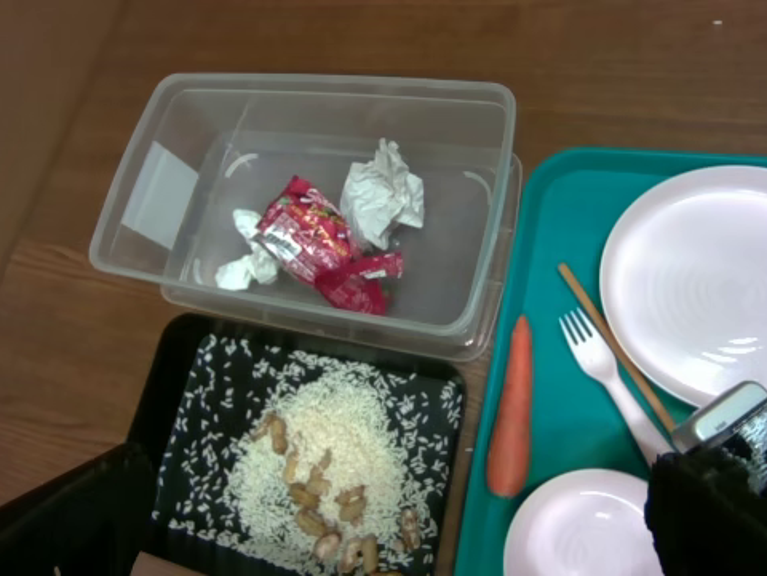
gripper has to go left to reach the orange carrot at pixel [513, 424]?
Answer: Nope
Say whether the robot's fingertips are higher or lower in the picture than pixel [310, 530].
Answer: Higher
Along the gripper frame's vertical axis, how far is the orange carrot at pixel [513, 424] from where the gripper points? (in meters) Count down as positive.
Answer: 0.176
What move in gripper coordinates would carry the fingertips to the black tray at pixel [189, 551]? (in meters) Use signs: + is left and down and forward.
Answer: [0.174, 0.303, 0.211]
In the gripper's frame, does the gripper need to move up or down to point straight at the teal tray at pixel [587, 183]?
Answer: down
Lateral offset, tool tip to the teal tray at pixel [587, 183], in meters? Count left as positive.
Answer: -0.153
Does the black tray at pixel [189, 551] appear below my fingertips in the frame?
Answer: Yep
